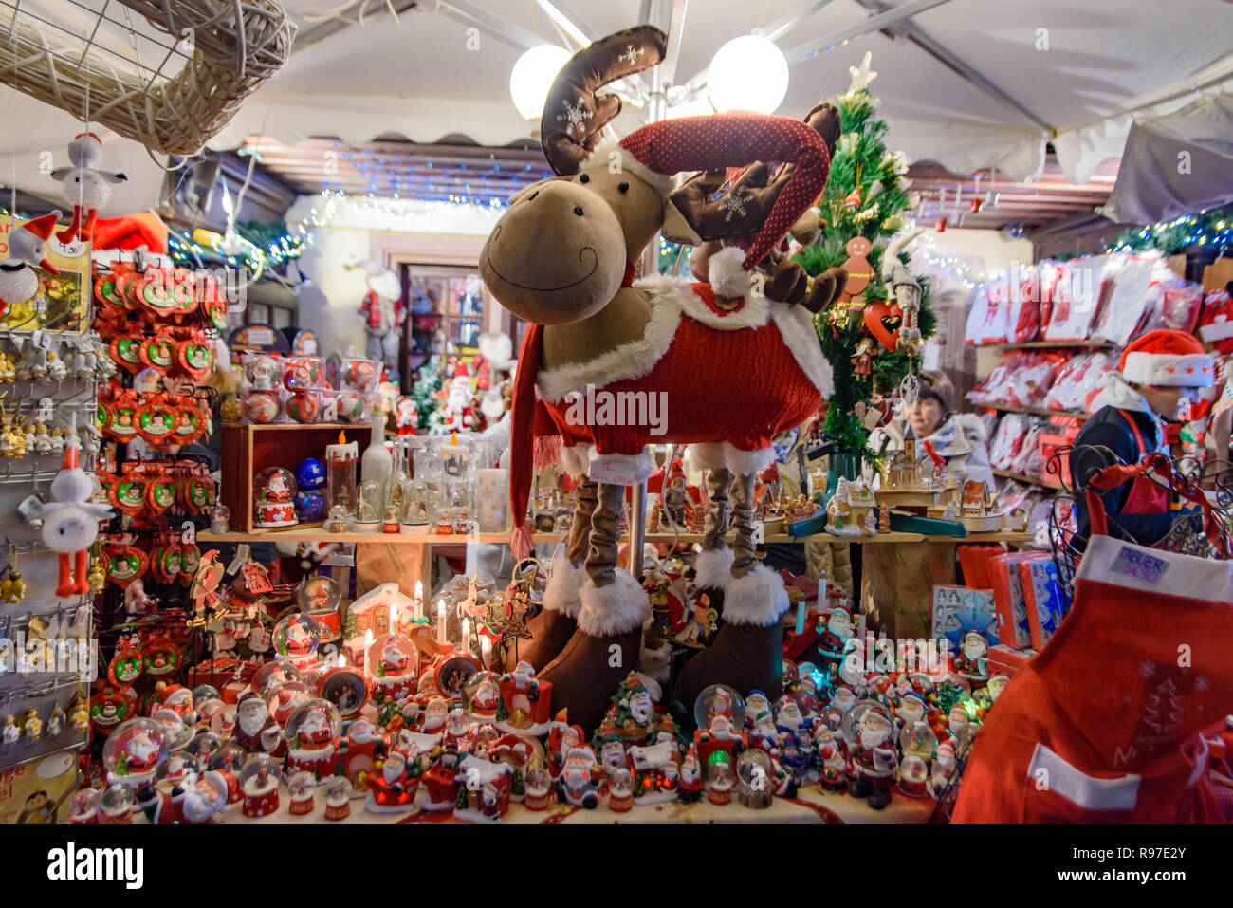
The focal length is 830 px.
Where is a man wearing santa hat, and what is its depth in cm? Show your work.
Position in the image: (1139, 428)
Edges: (1085, 545), (1169, 332)
Apparent span = √((1169 - 1085)² + (545 - 332)²) = 229 px
Real span ≈ 49.8 cm
Depth = focal length × real span / apparent span = 830 × 49.8 / 229 = 180.5 cm
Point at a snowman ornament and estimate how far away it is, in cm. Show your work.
Position in the image: (84, 185)
Edges: (81, 237), (90, 132)
Apparent span = √((90 - 81)² + (237 - 132)²) = 105 px
Real span ≈ 15.3 cm
Depth = focal length × real span / apparent span = 830 × 15.3 / 105 = 120.9 cm
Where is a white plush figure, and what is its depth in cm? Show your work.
Position in the image: (72, 523)
Edges: (72, 442), (72, 595)
Apparent span = 595 - 442 = 153 px
Real span ≈ 22.0 cm
Depth = focal length × real span / apparent span = 830 × 22.0 / 153 = 119.3 cm
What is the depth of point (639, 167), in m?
1.312
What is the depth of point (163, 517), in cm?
169.2
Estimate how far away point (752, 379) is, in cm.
136.3
